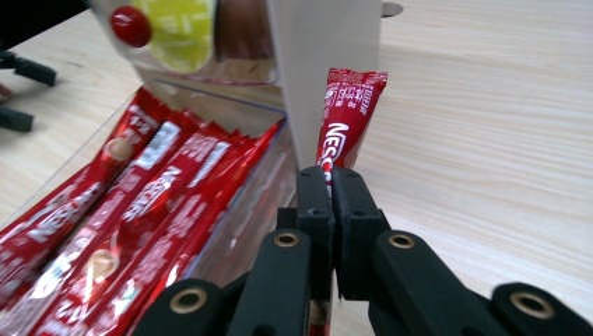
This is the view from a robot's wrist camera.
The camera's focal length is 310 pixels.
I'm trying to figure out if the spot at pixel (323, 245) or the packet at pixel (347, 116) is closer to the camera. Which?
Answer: The spot at pixel (323, 245) is in front.
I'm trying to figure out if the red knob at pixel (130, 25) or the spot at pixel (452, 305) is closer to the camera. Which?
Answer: The spot at pixel (452, 305) is in front.
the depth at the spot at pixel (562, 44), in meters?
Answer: 0.304 meters.
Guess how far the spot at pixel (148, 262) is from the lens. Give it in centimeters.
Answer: Looks like 13.6 centimeters.
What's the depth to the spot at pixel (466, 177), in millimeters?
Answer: 222 millimeters.
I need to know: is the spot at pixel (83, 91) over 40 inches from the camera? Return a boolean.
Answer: false
